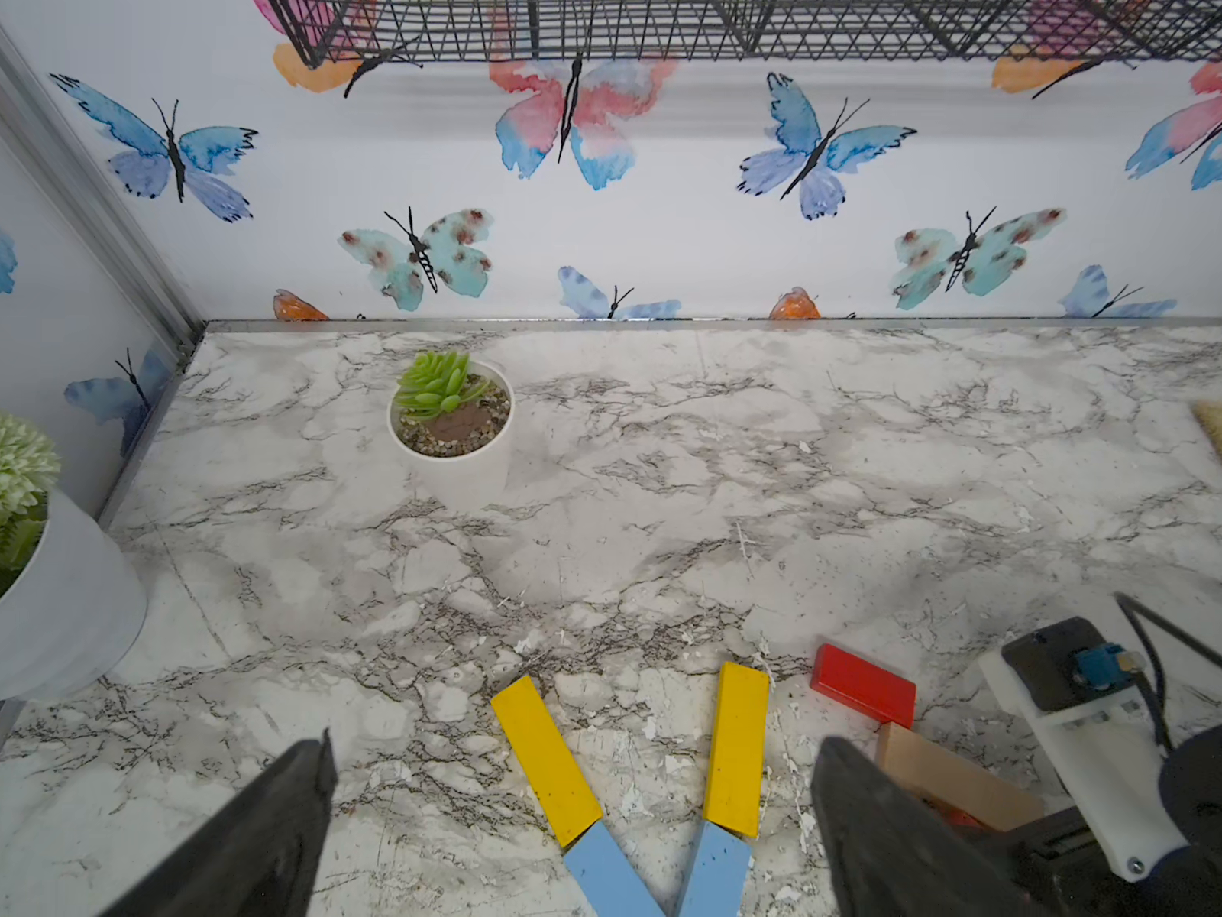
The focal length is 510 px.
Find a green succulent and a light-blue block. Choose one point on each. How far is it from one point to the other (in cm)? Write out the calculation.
Green succulent: at (434, 390), depth ≈ 35.2 cm
Light-blue block: at (724, 854), depth ≈ 29.5 cm
Offset across the image ≈ 31.5 cm
Depth offset = 35.2 - 29.5 = 5.7 cm
Straight-line distance = √(offset across the image² + depth offset²) = √(31.5² + 5.7²) = 32.0 cm
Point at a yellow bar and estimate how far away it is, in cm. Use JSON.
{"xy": [566, 797], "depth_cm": 31.1}
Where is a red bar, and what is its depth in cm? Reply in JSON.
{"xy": [856, 682], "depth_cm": 34.4}
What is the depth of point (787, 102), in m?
0.42
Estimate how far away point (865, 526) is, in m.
0.42
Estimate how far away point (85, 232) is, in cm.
45.5
